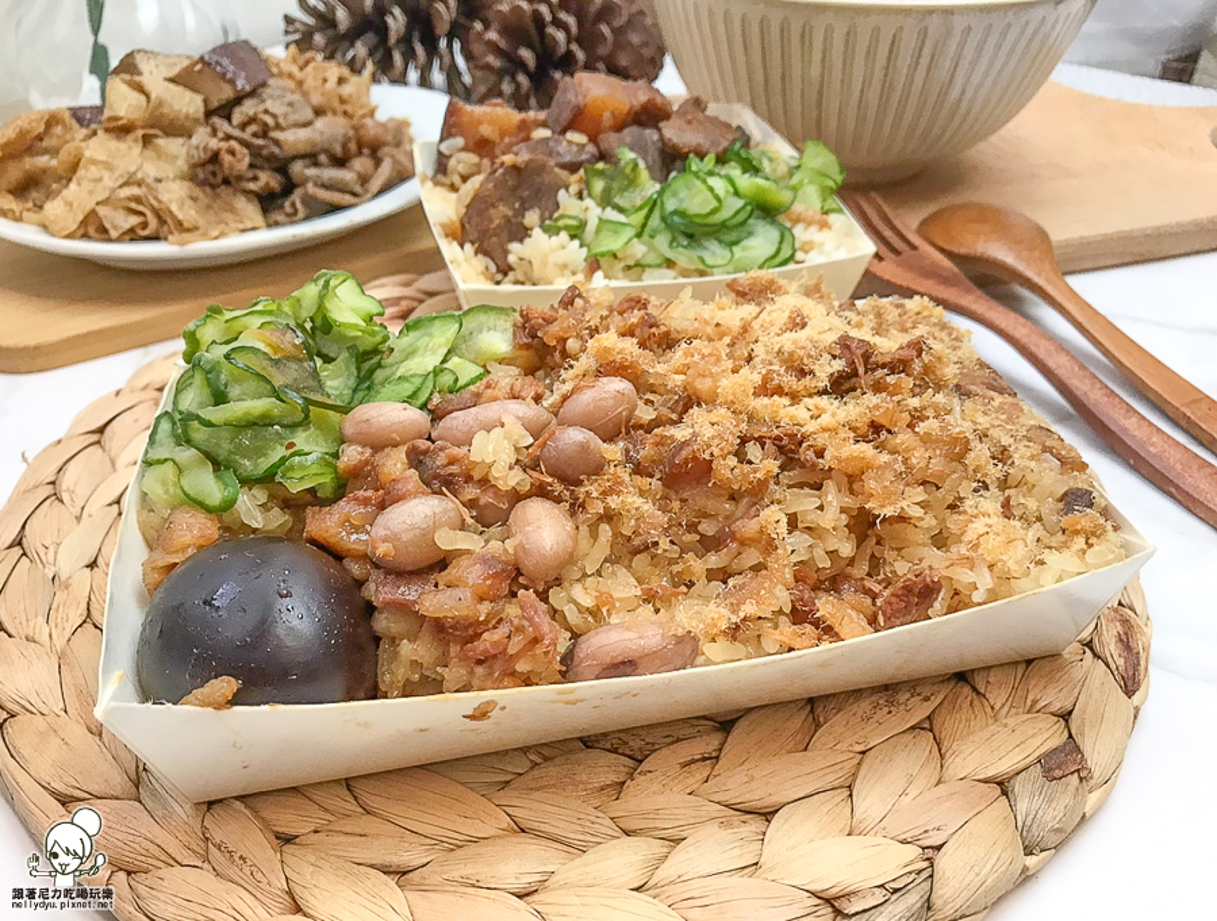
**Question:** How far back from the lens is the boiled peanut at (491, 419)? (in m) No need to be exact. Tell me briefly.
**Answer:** The camera is 0.27 m from the boiled peanut at (491, 419).

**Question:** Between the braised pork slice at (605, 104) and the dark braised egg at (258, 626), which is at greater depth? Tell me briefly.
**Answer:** The braised pork slice is further away.

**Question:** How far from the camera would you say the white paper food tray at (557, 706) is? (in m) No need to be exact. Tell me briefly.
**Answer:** About 0.24 m.

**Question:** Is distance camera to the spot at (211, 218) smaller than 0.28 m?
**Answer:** no

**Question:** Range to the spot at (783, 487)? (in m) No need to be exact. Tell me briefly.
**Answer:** It's roughly 0.26 m from the lens.

